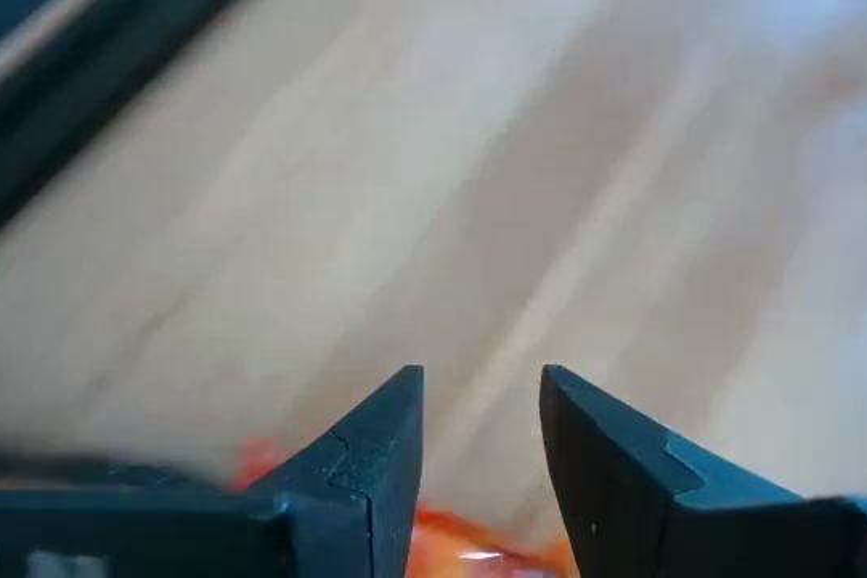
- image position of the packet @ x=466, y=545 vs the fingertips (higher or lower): Lower.
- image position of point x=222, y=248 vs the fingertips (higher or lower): Higher.
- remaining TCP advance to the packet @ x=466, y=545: 1.6 inches.
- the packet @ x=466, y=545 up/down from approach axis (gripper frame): Down: 3.4 inches.
